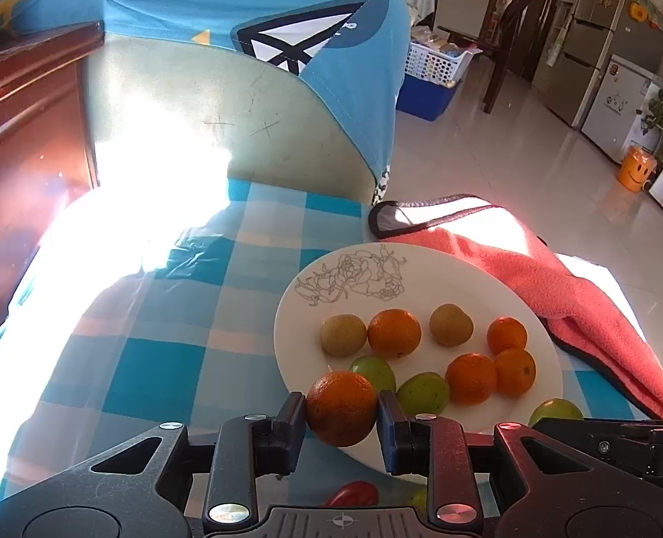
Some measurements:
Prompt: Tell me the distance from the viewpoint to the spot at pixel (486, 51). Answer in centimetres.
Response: 190.4 cm

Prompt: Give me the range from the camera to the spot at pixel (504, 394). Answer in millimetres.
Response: 228 mm

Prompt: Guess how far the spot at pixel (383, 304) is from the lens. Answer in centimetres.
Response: 28.7 cm

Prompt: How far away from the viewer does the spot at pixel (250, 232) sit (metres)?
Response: 0.340 m

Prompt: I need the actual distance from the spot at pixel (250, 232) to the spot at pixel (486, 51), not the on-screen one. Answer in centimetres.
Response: 223.7 cm

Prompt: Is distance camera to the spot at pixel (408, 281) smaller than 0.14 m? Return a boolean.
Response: false

